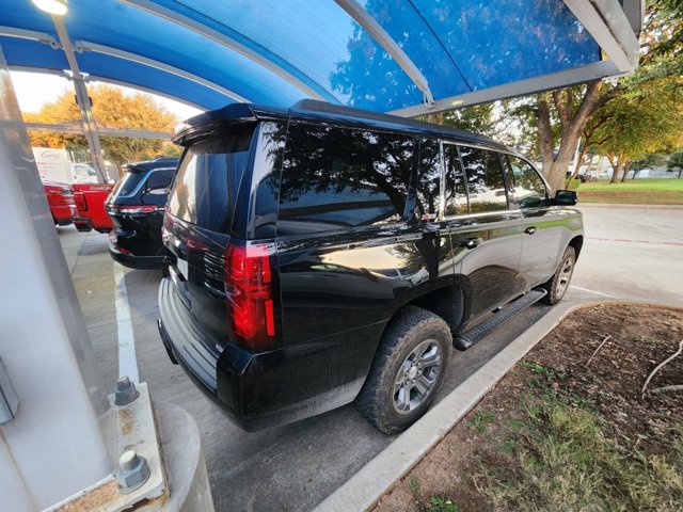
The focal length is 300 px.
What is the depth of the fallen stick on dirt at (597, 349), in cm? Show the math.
Endpoints: (610, 334), (584, 367)
Physical size ≈ 41.0 cm
Size in the image = √((610 − 584)² + (367 − 334)²) = 42 px
Depth = focal length × physical size ÷ size in the image = 300 × 41.0 ÷ 42 = 292.9 cm
